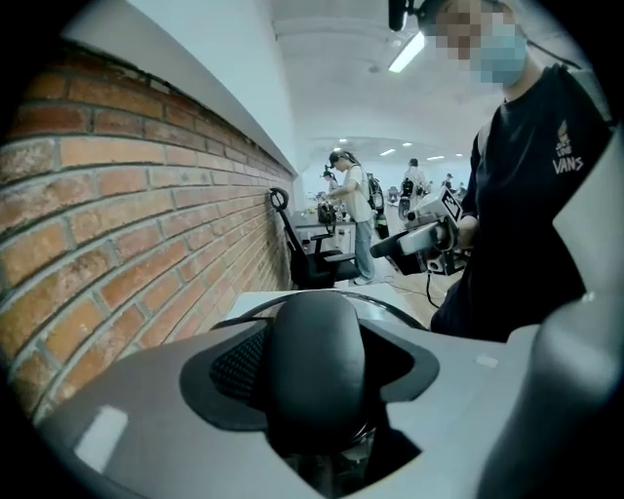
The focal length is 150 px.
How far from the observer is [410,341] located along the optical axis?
0.215ft

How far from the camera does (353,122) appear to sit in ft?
6.071

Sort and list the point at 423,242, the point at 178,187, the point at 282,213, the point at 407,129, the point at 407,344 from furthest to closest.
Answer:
the point at 407,129
the point at 282,213
the point at 178,187
the point at 423,242
the point at 407,344

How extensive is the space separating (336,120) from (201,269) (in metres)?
2.643

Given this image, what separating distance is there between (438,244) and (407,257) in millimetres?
64

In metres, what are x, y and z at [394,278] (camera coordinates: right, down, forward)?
(1.152, 0.409, 1.864)

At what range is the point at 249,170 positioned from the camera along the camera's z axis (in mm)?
729

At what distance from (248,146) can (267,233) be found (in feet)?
1.856

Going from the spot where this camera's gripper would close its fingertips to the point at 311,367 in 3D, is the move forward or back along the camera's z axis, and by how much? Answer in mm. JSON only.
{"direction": "back", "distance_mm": 37}

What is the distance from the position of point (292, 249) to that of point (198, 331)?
0.963m

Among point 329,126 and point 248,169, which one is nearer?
point 248,169

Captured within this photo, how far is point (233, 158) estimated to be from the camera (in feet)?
1.816

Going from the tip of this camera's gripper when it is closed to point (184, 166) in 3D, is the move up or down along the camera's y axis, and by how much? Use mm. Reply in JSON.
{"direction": "up", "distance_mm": 275}

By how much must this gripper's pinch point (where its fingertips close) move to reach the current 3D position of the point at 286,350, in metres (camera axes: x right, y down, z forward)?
(-0.024, 0.013, -0.025)

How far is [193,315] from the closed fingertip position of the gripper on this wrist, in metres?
0.388

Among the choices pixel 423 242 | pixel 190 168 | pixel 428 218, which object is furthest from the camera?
pixel 190 168

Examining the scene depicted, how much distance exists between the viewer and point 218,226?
0.463m

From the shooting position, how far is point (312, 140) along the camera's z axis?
2.176 metres

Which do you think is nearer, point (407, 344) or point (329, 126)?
point (407, 344)

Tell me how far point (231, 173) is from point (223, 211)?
0.628 ft

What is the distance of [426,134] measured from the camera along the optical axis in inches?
70.85

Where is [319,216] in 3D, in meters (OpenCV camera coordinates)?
(0.096, -0.373, 1.692)

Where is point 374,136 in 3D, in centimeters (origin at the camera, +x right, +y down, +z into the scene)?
(104.3, -183.5, 196.2)

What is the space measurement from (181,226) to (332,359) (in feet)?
1.387

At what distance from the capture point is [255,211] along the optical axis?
812mm

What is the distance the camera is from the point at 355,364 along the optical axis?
76 mm

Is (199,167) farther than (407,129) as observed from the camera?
No
